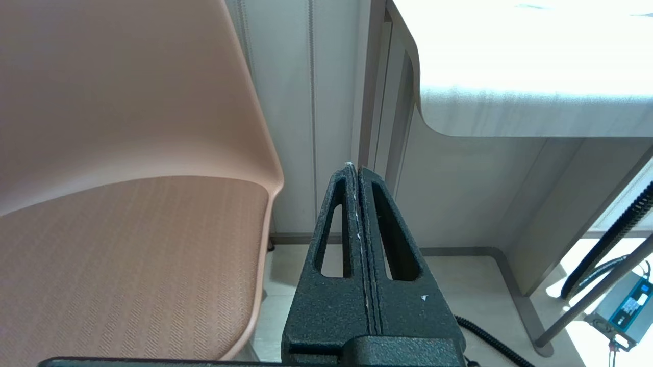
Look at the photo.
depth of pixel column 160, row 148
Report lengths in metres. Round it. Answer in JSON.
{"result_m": 0.59}
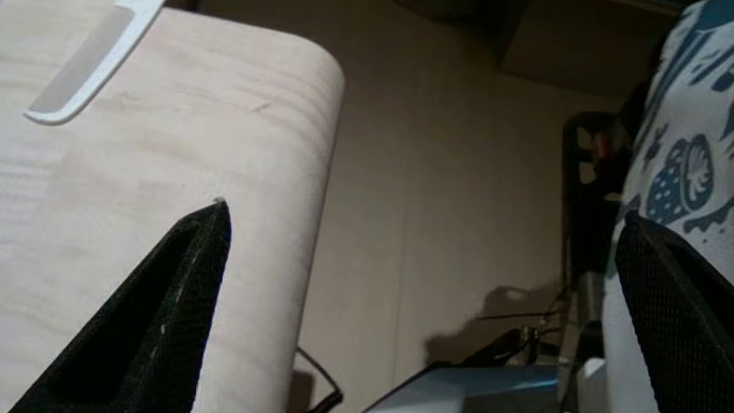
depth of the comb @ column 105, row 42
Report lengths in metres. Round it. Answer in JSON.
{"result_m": 0.37}
